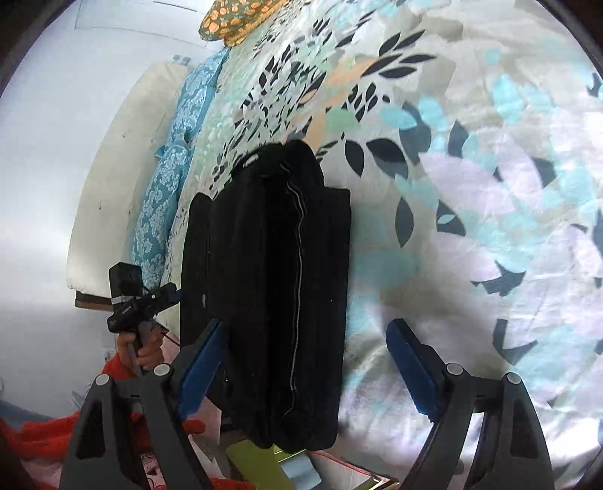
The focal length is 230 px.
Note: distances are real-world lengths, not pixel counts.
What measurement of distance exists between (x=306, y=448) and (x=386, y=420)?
0.181 ft

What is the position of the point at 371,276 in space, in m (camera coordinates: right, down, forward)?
(0.037, 0.010, 0.123)

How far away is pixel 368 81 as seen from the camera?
147 mm

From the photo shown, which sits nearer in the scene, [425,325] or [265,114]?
[425,325]

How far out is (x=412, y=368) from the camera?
0.253 feet

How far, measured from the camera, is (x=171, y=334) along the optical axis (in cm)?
54.1

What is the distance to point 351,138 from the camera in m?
0.153

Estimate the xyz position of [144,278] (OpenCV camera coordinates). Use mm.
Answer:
(-652, 78, 775)

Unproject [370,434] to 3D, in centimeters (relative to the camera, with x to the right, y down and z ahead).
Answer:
(3.6, 9.7, 9.7)

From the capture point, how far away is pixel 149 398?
5.0 cm

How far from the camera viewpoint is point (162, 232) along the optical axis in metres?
0.800

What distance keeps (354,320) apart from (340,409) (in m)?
0.058

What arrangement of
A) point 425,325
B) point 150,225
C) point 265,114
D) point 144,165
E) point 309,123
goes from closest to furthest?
1. point 425,325
2. point 309,123
3. point 265,114
4. point 150,225
5. point 144,165

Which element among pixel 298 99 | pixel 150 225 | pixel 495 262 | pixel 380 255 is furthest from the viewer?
pixel 150 225

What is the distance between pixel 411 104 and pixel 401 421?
18.4cm

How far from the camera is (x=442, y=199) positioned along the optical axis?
96mm

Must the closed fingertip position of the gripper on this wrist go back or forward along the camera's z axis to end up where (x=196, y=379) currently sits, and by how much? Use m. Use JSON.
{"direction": "back", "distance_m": 0.057}

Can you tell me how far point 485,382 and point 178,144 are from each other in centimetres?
109.6

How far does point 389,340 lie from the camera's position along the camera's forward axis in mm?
102

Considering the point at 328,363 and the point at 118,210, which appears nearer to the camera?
the point at 328,363

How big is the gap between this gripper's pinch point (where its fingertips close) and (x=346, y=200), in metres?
0.079

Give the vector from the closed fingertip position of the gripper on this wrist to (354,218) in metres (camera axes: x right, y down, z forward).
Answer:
(0.030, -0.062, 0.012)

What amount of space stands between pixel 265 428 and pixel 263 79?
53.3cm

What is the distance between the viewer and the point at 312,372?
11.8cm

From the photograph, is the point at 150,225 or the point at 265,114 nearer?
the point at 265,114

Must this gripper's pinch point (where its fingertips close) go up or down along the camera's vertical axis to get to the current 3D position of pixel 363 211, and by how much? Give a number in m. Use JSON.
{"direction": "up", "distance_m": 0.065}
